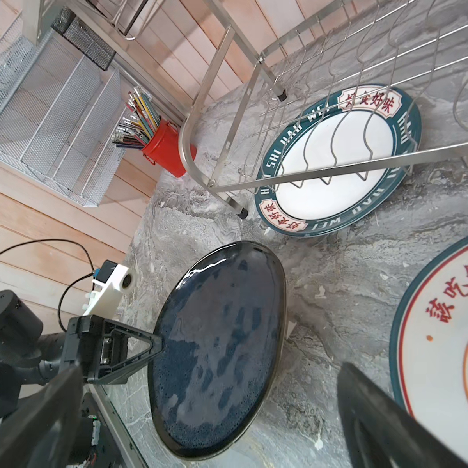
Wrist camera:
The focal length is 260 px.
> Give me the in-plane correction for aiming the gripper at the steel dish rack located at (438, 47). Report lengths in m. Answer in JSON. Positive means right and up.
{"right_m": 0.266, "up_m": 0.127}
> Left or right of the claw is the black plate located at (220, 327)? Answer in JSON.
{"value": "right"}
> Going 0.3 m along the direction the fingers point: short of the black plate still? Answer in JSON.
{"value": false}
